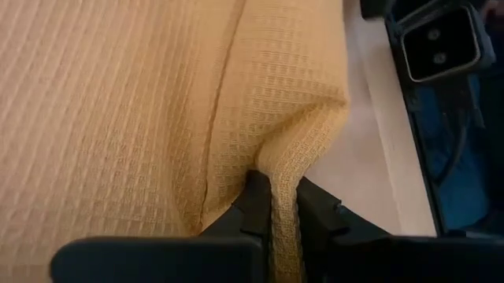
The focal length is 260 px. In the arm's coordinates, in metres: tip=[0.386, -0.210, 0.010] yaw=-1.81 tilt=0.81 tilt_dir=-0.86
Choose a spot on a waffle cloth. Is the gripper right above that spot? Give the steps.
Waffle cloth: at (168, 93)
Spot straight below the gripper: (254, 192)
Gap right in the image ≈ -0.045 m
Gap up in the image ≈ 0.041 m
Image right, in the arm's axes = (cos(yaw), sin(yaw)) = (cos(-1.81), sin(-1.81)) = (-0.237, -0.972)
Image up, in the arm's axes = (-sin(yaw), cos(yaw)) = (0.972, -0.237)
Move = gap right × image right + gap up × image up = -0.045 × (-0.237, -0.972) + 0.041 × (0.972, -0.237) = (0.051, 0.034) m
Goal = tip + move = (0.386, -0.210) + (0.051, 0.034) = (0.437, -0.176) m
Distance to move = √(0.051² + 0.034²) = 0.061 m
Lined up (within 0.02 m)? 0.061 ≥ 0.02, so no
